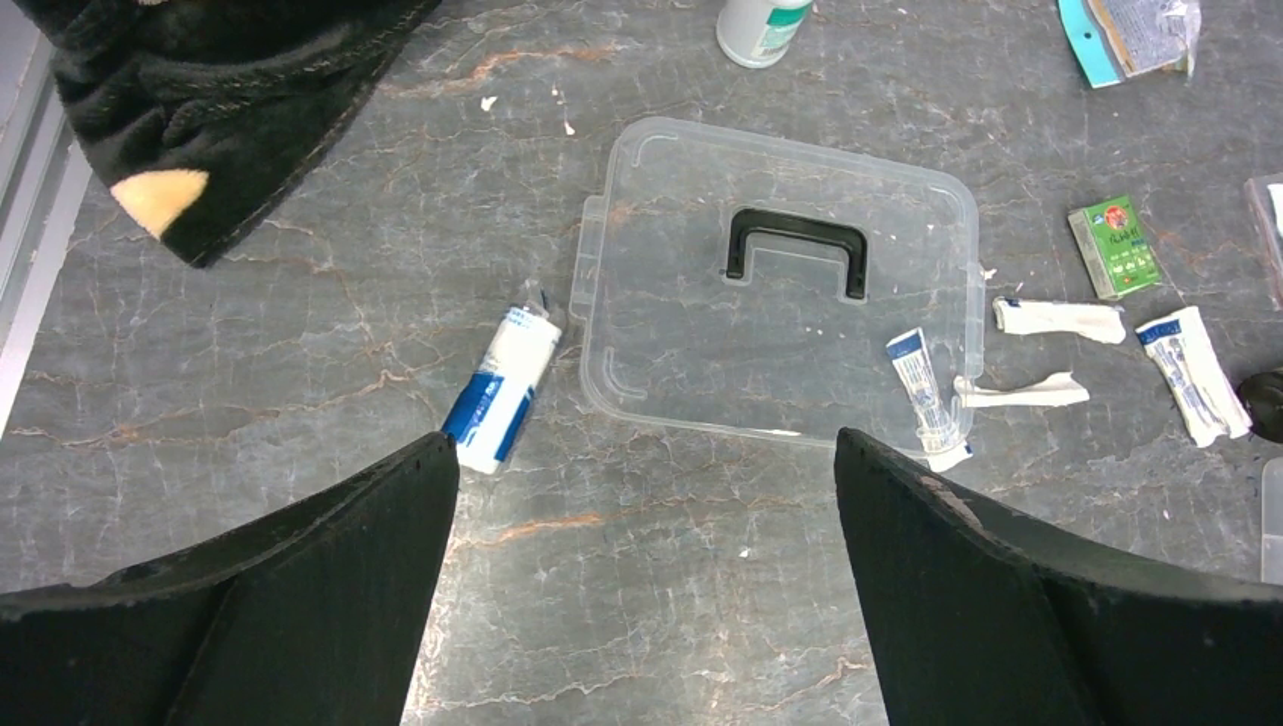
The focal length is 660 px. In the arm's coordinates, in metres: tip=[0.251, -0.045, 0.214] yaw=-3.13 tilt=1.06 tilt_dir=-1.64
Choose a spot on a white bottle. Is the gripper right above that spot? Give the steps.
White bottle: at (755, 49)
Going straight down, the gripper lands at: (589, 466)
Error right in the image: about 0.092 m
Error up in the image: about 0.239 m
Image right, in the arm's axes = (cos(yaw), sin(yaw)) = (cos(-3.13), sin(-3.13)) = (-1.000, -0.012)
Image up, in the arm's axes = (-sin(yaw), cos(yaw)) = (0.012, -1.000)
Move = error right * image right + error up * image up = 0.092 * (-1.000, -0.012) + 0.239 * (0.012, -1.000) = (-0.089, -0.240) m
Goal = tip + move = (0.251, -0.045) + (-0.089, -0.240) = (0.162, -0.285) m
Length of the move = sqrt((-0.089)^2 + (-0.240)^2) = 0.256 m
Lined up (within 0.02 m)? 0.256 >= 0.02, so no
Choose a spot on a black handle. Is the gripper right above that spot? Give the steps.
Black handle: at (755, 220)
Going straight down, the gripper lands at: (589, 466)
Error right in the image: about 0.087 m
Error up in the image: about 0.132 m
Image right, in the arm's axes = (cos(yaw), sin(yaw)) = (cos(-3.13), sin(-3.13)) = (-1.000, -0.012)
Image up, in the arm's axes = (-sin(yaw), cos(yaw)) = (0.012, -1.000)
Move = error right * image right + error up * image up = 0.087 * (-1.000, -0.012) + 0.132 * (0.012, -1.000) = (-0.085, -0.133) m
Goal = tip + move = (0.251, -0.045) + (-0.085, -0.133) = (0.166, -0.178) m
Length of the move = sqrt((-0.085)^2 + (-0.133)^2) = 0.158 m
Lined up (within 0.02 m)? 0.158 >= 0.02, so no
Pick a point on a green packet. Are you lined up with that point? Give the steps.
Green packet: at (1111, 241)
Going straight down, the gripper lands at: (589, 466)
Error right in the image: about 0.315 m
Error up in the image: about 0.135 m
Image right, in the arm's axes = (cos(yaw), sin(yaw)) = (cos(-3.13), sin(-3.13)) = (-1.000, -0.012)
Image up, in the arm's axes = (-sin(yaw), cos(yaw)) = (0.012, -1.000)
Move = error right * image right + error up * image up = 0.315 * (-1.000, -0.012) + 0.135 * (0.012, -1.000) = (-0.313, -0.139) m
Goal = tip + move = (0.251, -0.045) + (-0.313, -0.139) = (-0.062, -0.184) m
Length of the move = sqrt((-0.313)^2 + (-0.139)^2) = 0.342 m
Lined up (within 0.02 m)? 0.342 >= 0.02, so no
